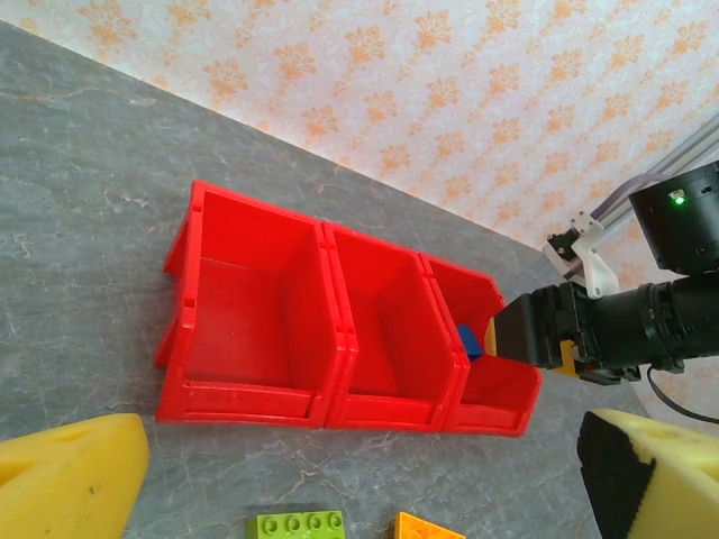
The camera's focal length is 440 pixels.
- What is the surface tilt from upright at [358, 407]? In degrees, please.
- ~38°
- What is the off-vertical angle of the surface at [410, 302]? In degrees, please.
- ~0°
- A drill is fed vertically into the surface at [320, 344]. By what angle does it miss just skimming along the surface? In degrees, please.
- ~0°
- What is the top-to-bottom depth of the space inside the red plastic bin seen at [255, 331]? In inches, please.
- ~3.0in
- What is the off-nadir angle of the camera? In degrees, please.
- ~55°
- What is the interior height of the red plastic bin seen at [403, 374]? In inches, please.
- ~3.1in
